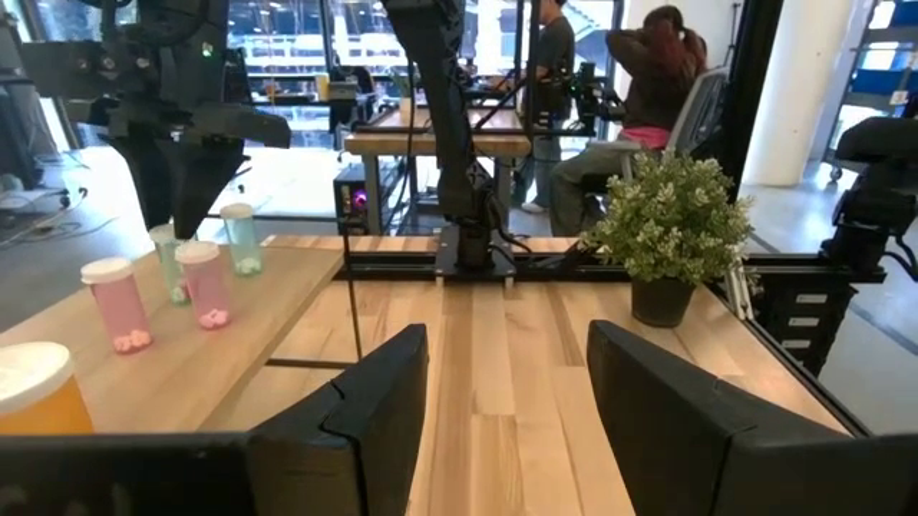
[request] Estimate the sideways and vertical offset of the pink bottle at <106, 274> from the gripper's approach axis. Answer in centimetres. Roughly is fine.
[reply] Move 23 centimetres left and 5 centimetres down.
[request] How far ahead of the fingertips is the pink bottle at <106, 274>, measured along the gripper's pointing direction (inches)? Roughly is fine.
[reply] 7 inches from the fingertips.
